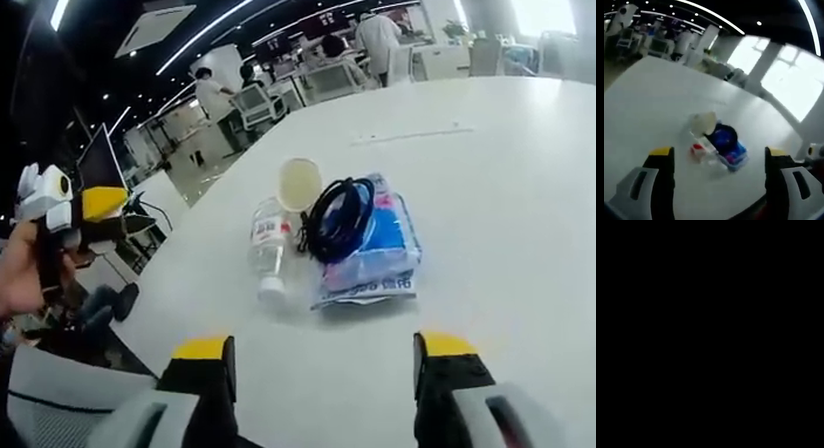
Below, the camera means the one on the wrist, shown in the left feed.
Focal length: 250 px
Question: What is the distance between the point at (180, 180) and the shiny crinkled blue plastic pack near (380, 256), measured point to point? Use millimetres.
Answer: 5106 millimetres

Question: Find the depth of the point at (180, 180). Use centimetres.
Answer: 459 centimetres

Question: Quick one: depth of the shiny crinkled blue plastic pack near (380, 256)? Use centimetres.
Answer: 22 centimetres

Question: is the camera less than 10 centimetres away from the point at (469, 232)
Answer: no

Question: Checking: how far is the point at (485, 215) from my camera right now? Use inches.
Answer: 9 inches

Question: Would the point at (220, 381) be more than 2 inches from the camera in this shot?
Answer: yes

